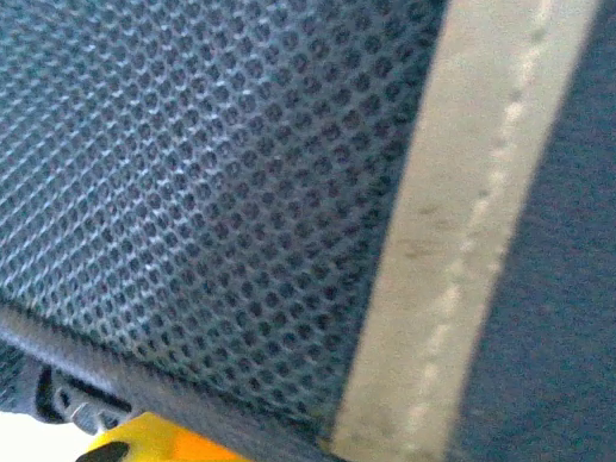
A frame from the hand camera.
The camera is separated from the point at (x=311, y=142) by 0.071 m.
The distance from the camera to the point at (x=495, y=179) is 0.066 m.
The distance from the camera to the point at (x=302, y=272) is 0.073 m.
